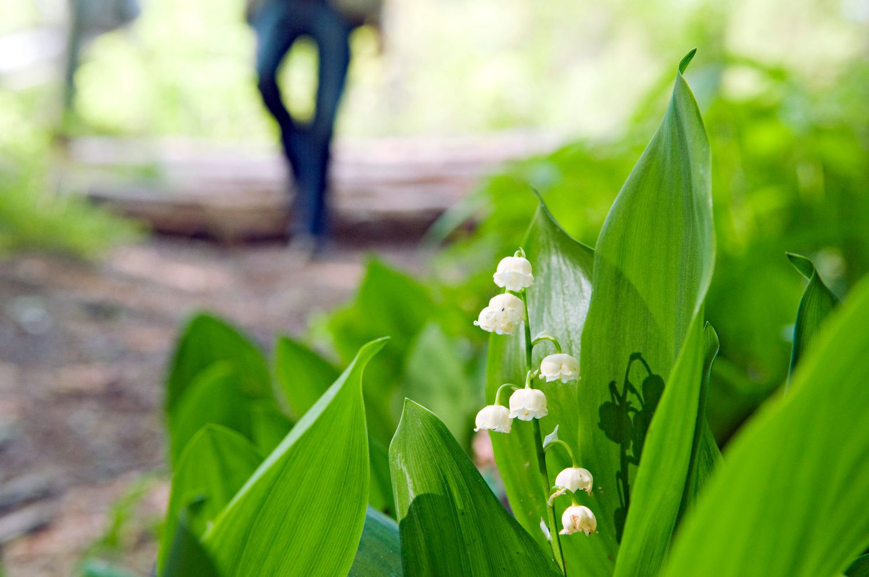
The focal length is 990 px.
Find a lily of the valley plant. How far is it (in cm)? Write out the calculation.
Pixel: (536, 399)
Endpoints: (502, 260), (562, 571)
Span in the image = √((562 − 502)² + (571 − 260)²) = 317 px
Actual span ≈ 7.3 cm
Depth = focal length × actual span / span in the image = 990 × 7.3 / 317 = 22.8 cm
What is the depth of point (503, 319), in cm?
22.8
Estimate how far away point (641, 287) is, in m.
0.229
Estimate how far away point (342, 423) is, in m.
0.219
